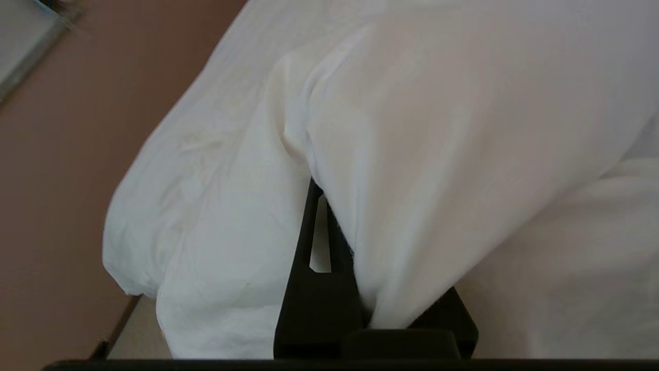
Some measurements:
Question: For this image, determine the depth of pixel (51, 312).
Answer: About 56.1 inches from the camera.

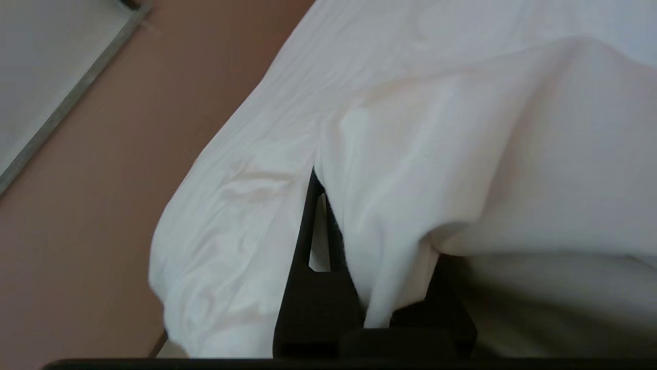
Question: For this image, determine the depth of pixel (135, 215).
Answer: About 57.0 inches from the camera.

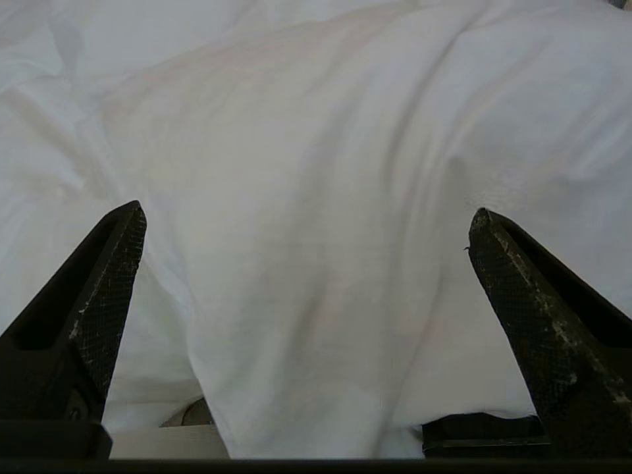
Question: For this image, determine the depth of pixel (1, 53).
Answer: About 21.4 inches from the camera.

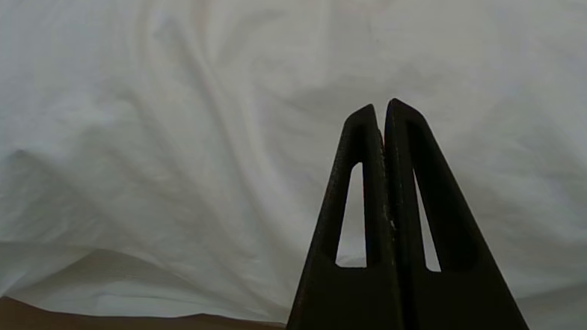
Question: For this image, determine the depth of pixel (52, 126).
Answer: About 12.4 inches from the camera.

